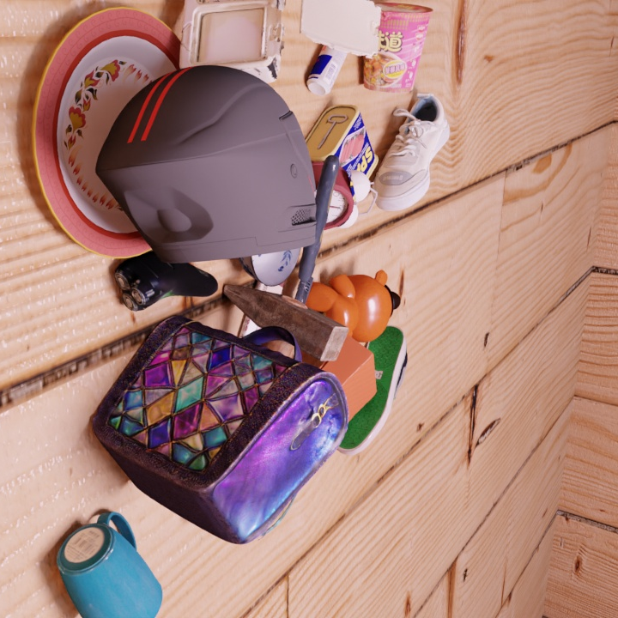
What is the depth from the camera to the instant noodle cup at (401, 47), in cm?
109.5
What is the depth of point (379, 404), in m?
1.24
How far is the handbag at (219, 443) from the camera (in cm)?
82.6
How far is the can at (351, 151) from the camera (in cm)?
105.6
